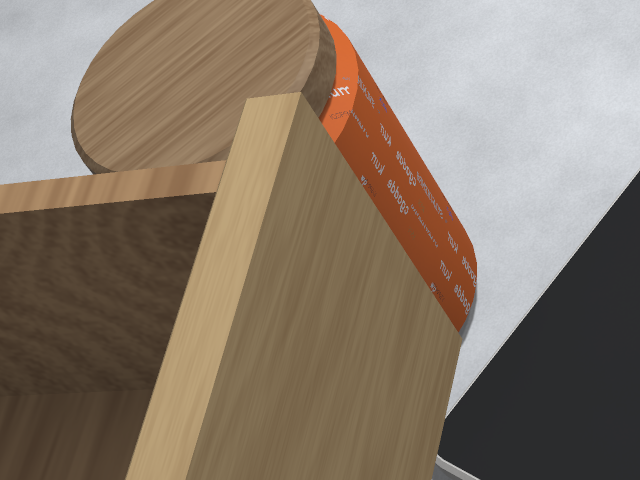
- Along the viewing direction, how far away is the surface at (218, 241) in m?
= 0.356
- depth of the surface at (95, 86)
[m]
= 0.549
- Could you estimate how far the surface at (441, 279) is from the camera in m?
= 0.574
- Estimate how far the surface at (341, 293) lies from the surface at (95, 86) in the physical scene. [m]
= 0.188
- Guess how far the surface at (615, 6) is from the lens. [m]
= 0.650
- Let me know the depth of the surface at (341, 293). [m]
= 0.381
- How far is the surface at (456, 413) from me, looking through this camera in m?
= 0.565
